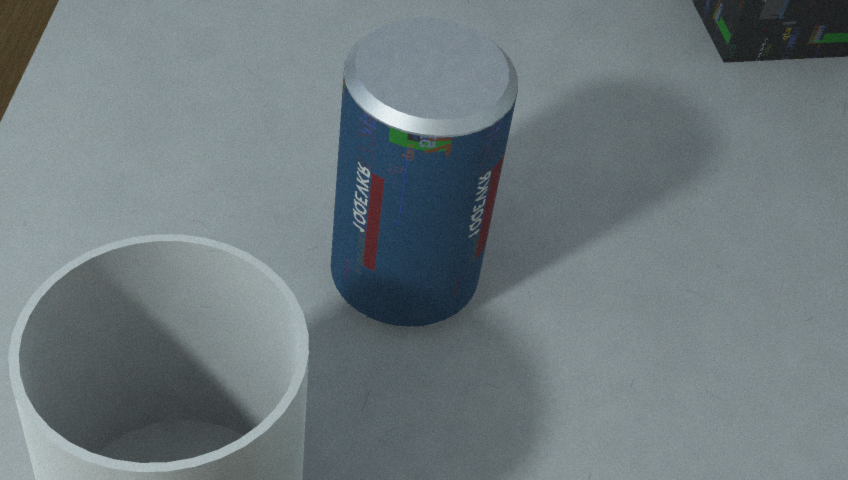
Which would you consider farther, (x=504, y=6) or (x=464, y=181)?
(x=504, y=6)

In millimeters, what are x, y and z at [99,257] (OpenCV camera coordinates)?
(-106, 6, 408)

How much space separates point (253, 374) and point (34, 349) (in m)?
0.09

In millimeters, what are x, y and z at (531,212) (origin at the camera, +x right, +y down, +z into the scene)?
(51, -13, 594)

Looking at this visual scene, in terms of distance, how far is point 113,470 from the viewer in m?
0.36

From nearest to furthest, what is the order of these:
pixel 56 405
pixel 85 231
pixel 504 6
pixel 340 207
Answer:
1. pixel 56 405
2. pixel 340 207
3. pixel 85 231
4. pixel 504 6

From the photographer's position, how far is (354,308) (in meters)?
0.54

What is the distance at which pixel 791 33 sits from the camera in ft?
2.21

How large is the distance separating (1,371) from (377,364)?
0.15m

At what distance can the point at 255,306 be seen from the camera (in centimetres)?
42.6

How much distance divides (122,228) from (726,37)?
0.34 m

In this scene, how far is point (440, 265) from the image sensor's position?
508 mm

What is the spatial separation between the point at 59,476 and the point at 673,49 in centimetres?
43.3

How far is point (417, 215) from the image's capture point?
1.583ft

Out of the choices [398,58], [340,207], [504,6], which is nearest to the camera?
[398,58]

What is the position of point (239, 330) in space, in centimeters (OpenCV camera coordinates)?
(-6.5, 3.2, 44.3)

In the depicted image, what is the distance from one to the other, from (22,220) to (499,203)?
0.716 feet

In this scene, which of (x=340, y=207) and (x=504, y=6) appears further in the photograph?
(x=504, y=6)

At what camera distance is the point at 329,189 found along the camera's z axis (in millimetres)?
590

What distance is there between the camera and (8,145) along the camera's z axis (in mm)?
589

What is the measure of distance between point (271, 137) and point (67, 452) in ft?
0.90

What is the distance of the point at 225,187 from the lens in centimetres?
58.5

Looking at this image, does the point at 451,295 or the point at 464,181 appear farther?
the point at 451,295
